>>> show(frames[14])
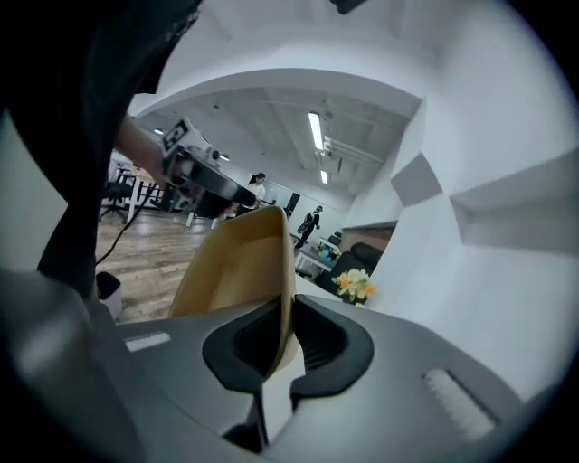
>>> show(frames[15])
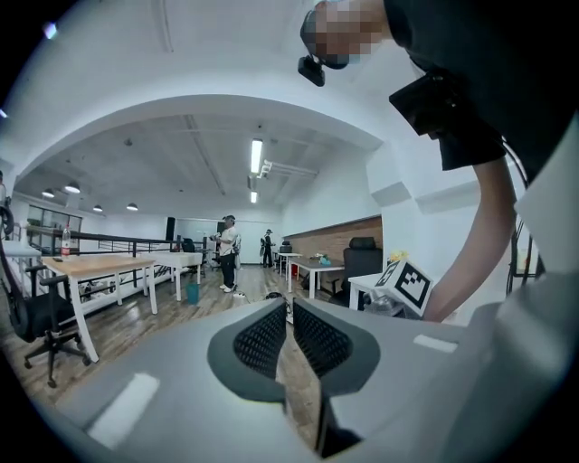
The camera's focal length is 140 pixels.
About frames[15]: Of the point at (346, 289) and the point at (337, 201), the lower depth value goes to the point at (346, 289).
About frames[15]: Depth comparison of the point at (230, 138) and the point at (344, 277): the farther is the point at (230, 138).
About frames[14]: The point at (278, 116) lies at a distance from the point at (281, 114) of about 0.21 m.
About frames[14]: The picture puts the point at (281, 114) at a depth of 2.93 m.
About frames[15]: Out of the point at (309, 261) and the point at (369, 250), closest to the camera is the point at (369, 250).
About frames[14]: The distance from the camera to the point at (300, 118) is 2.86 m.
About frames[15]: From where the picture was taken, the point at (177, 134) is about 2.17 m away.
